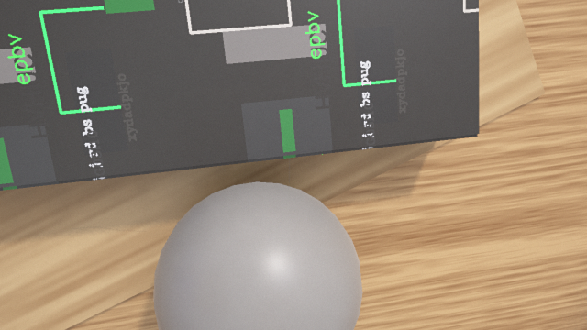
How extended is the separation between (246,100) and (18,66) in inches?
2.37

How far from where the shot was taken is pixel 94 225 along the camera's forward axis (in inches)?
5.51

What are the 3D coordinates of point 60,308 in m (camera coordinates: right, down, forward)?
(-0.084, 0.052, 0.144)

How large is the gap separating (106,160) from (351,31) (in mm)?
79

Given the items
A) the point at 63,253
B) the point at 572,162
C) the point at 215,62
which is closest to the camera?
the point at 215,62

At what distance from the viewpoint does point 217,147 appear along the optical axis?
11.5 centimetres

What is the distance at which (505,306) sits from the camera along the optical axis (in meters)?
0.169

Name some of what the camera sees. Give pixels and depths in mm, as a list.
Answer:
- ball [258,265]: 92 mm

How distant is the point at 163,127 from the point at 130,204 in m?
0.042

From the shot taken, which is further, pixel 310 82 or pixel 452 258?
pixel 452 258

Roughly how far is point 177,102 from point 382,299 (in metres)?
0.111

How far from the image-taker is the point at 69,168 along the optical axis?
0.111 metres

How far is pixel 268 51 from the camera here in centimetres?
11.2

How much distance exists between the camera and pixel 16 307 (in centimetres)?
14.2

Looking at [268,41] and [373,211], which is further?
[373,211]

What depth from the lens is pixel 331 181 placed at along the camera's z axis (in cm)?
14.7

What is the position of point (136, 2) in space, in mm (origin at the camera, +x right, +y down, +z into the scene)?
(-42, -43, 106)

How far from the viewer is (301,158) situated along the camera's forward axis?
145 millimetres
